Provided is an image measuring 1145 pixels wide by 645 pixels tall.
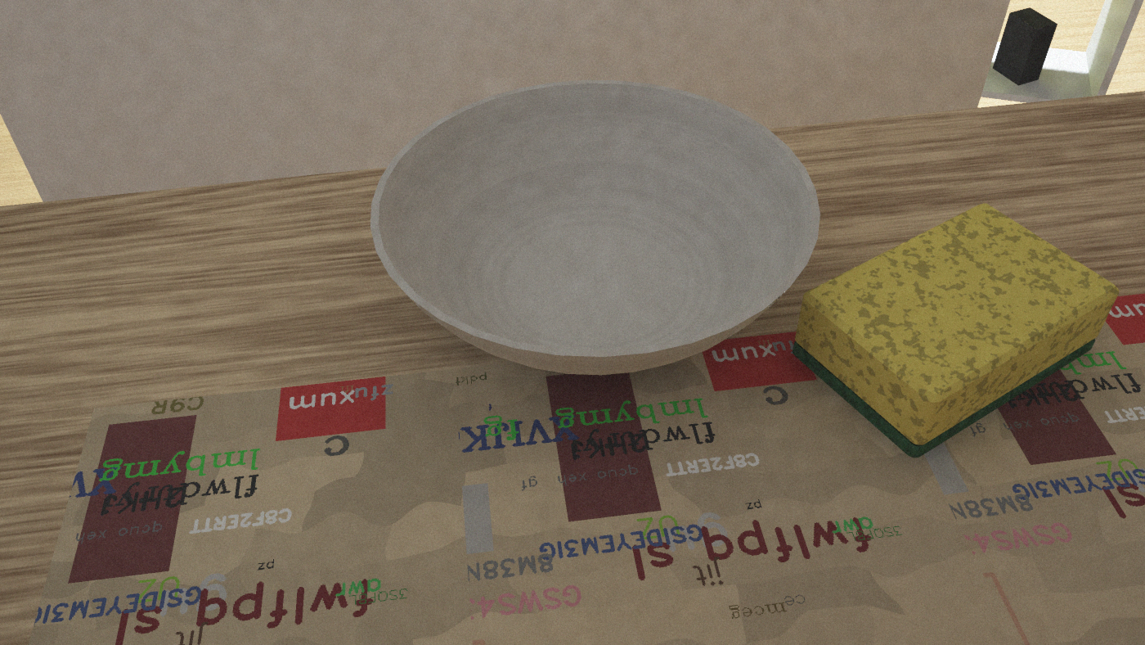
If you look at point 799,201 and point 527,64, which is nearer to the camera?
point 799,201

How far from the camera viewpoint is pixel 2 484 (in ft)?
1.13

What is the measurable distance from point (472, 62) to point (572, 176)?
340 millimetres

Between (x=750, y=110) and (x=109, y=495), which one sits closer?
(x=109, y=495)

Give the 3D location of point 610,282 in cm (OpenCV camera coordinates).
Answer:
(1.6, -1.6, 40.8)

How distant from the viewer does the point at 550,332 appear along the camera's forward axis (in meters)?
0.39

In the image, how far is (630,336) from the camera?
0.39 metres

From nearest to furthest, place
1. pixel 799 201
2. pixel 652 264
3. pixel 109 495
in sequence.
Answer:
1. pixel 109 495
2. pixel 799 201
3. pixel 652 264

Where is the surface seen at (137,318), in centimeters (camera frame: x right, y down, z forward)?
(-17.6, -0.1, 40.4)

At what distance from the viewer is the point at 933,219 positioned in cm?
44.1

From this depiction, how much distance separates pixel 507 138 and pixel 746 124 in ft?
0.34

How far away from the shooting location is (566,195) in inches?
17.40

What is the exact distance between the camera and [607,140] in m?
0.44

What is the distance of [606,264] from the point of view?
416 millimetres

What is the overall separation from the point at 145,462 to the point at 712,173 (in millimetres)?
250

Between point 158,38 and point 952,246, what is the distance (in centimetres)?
56.7

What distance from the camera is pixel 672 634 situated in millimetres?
300
